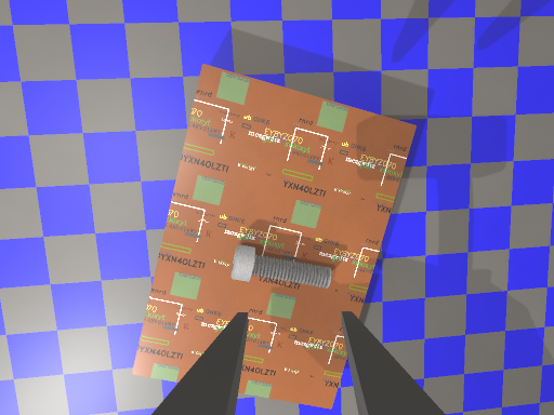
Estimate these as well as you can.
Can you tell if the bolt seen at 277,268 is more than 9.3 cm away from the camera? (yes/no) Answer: yes
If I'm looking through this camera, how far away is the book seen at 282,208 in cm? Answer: The camera's distance to the book seen at 282,208 comes out to 21.1 cm.
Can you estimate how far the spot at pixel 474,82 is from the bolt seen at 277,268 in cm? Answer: The real-world distance between the bolt seen at 277,268 and the spot at pixel 474,82 is approximately 16.6 cm.
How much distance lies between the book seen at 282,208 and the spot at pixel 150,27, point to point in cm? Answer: The Euclidean distance from the book seen at 282,208 to the spot at pixel 150,27 measures 12.4 cm.
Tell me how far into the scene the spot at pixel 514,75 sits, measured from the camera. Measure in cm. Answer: The estimated depth of the spot at pixel 514,75 from the camera is 23.5 cm.
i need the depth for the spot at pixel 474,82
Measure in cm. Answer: The spot at pixel 474,82 is at a depth of 23.3 cm.
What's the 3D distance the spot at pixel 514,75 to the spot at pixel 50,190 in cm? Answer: The real-world distance between the spot at pixel 514,75 and the spot at pixel 50,190 is approximately 28.6 cm.
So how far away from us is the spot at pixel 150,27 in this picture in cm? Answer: The depth of the spot at pixel 150,27 is 21.0 cm.
